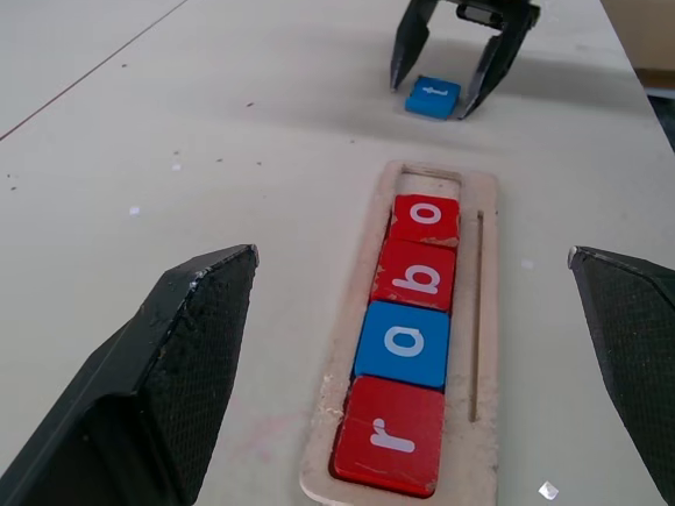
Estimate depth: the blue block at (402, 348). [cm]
16.4
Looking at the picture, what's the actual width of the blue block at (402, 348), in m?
0.031
